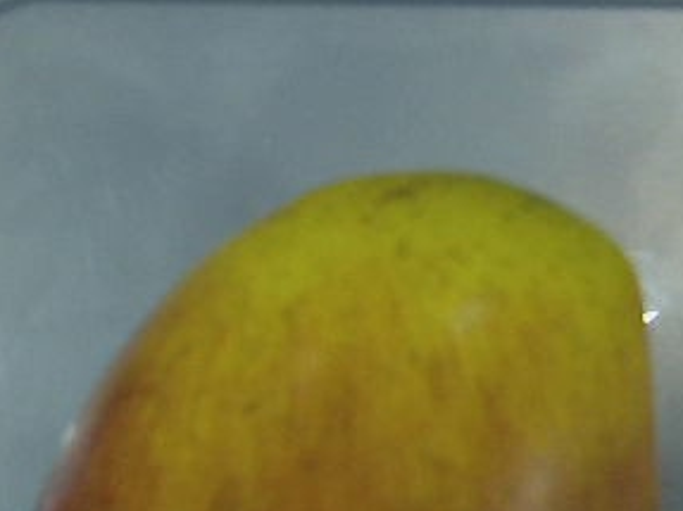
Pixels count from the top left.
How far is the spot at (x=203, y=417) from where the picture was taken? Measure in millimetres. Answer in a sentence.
The camera is 161mm from the spot at (x=203, y=417).

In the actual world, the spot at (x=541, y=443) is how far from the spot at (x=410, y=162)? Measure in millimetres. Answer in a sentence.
It comes to 49mm.

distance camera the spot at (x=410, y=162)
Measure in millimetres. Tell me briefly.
Looks like 180mm.

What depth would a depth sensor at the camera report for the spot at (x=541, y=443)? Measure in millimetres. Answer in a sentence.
It's about 162mm away.

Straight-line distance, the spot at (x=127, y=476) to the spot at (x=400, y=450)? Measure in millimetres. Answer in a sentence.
The distance is about 40mm.

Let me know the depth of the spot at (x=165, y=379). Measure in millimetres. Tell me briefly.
Depth: 169mm.

